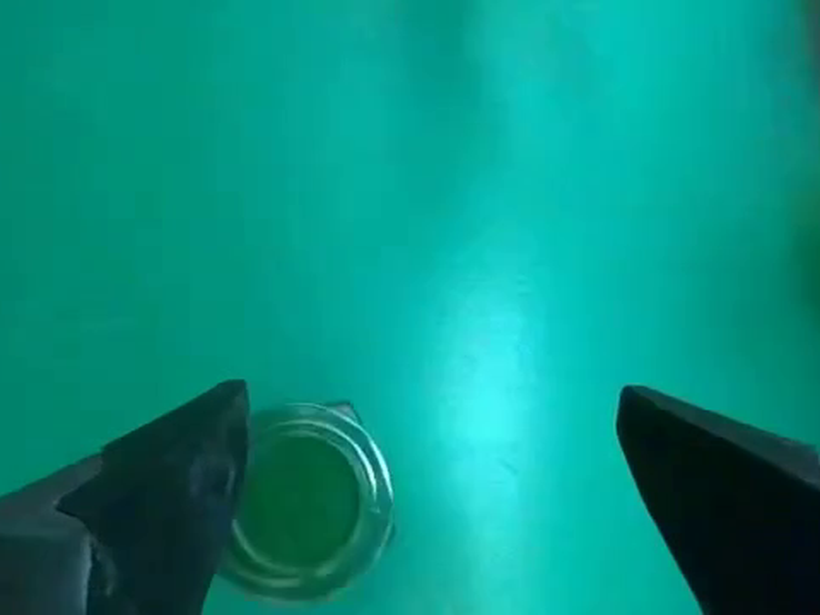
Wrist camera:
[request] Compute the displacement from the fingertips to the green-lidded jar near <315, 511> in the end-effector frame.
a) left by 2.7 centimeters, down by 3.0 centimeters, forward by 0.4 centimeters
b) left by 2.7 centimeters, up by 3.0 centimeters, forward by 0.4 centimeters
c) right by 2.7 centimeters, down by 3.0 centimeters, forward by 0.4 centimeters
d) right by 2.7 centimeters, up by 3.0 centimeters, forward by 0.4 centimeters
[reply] a
